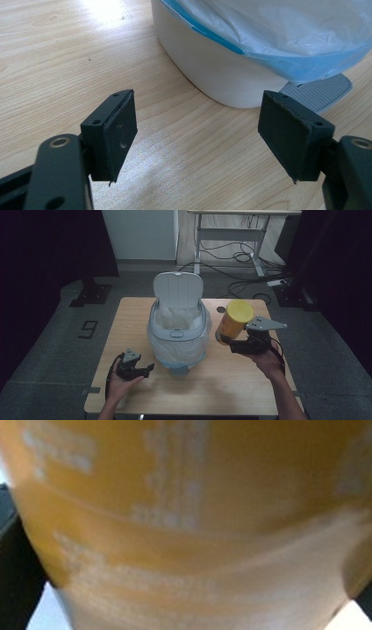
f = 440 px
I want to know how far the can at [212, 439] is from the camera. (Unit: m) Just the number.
0.040
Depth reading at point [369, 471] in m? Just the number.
0.045
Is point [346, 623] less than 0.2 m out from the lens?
No.
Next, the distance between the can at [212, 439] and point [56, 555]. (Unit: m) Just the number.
0.036
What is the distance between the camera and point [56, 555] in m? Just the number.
0.065
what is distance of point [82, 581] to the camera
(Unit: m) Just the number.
0.066
